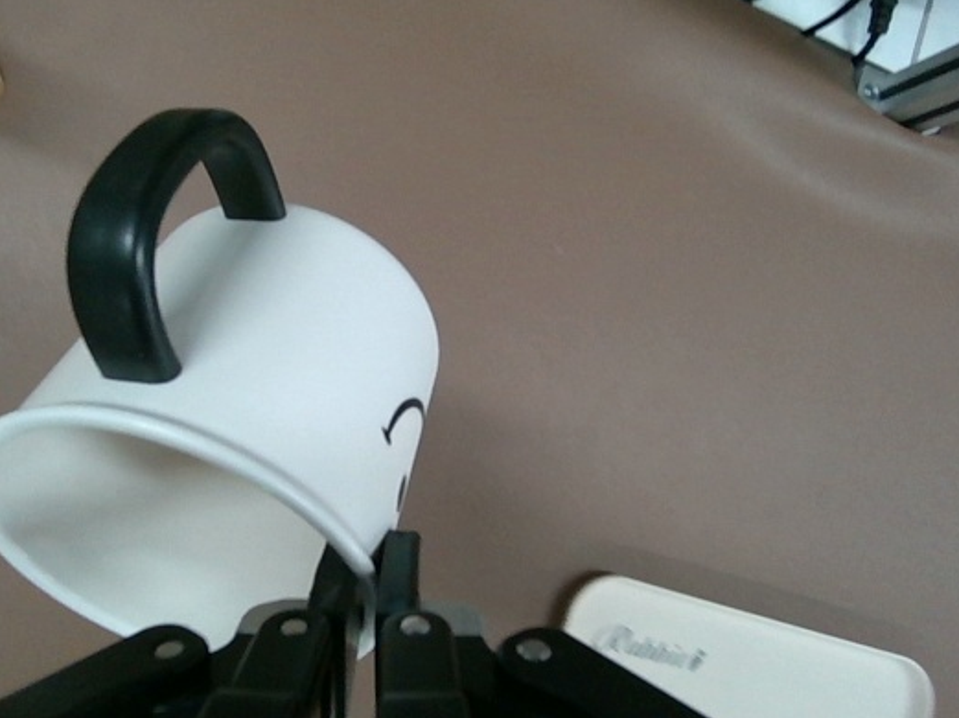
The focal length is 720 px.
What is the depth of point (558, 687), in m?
0.101
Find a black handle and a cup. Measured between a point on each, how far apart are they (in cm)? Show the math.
Black handle: pixel (126, 199), depth ≈ 11.7 cm
Cup: pixel (223, 429), depth ≈ 12.3 cm
Difference across the image ≈ 4.1 cm
Depth difference = 12.3 − 11.7 = 0.6 cm
Straight-line distance = √(difference across the image² + depth difference²) = √(4.1² + 0.6²) = 4.1 cm
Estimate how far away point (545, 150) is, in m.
0.511
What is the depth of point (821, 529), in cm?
53.9
